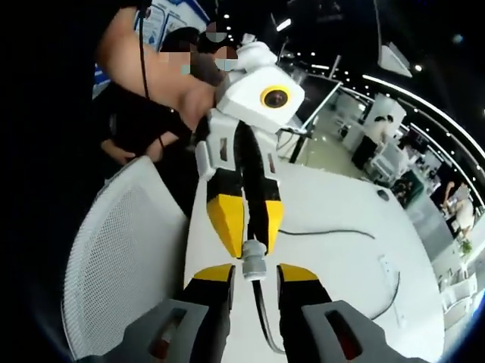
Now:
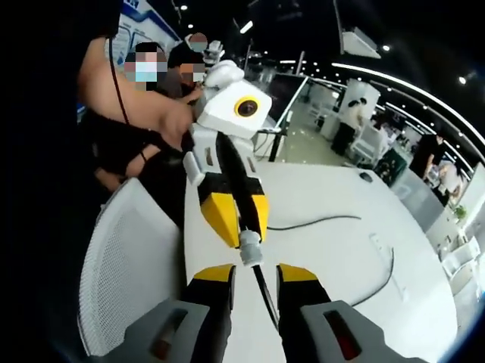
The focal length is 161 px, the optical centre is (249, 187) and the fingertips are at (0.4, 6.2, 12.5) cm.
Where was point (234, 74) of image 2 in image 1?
[265, 58]
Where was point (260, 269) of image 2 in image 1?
[260, 285]
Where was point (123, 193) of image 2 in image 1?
[130, 171]
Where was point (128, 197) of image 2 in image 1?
[135, 176]
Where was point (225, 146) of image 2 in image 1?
[245, 138]
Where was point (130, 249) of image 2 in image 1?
[131, 230]
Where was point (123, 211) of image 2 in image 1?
[128, 189]
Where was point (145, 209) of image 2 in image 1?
[152, 191]
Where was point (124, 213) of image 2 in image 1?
[129, 192]
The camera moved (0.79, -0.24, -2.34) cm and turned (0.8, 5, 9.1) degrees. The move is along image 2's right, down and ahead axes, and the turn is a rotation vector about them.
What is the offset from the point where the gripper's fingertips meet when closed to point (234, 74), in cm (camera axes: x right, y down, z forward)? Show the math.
In image 1: (265, 58)
Lens distortion: too large to triangulate
Estimated depth ≈ 13.8 cm
Right of the camera ≈ -1.6 cm
Down from the camera ≈ -12.0 cm
From the fingertips = (right, down, depth) − fingertips = (-1.6, -12.0, 13.8) − (0.4, 6.2, 12.5) = (-2.0, -18.2, 1.3) cm
Is that point where the fingertips would close? no
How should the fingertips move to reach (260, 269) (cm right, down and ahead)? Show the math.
In image 1: (260, 285)
Lens distortion: too large to triangulate
Estimated depth ≈ 12.5 cm
Right of the camera ≈ 0.9 cm
Down from the camera ≈ 7.0 cm
From the fingertips = (right, down, depth) − fingertips = (0.9, 7.0, 12.5) − (0.4, 6.2, 12.5) = (0.5, 0.8, 0.0) cm
Is that point where the fingertips would close? yes
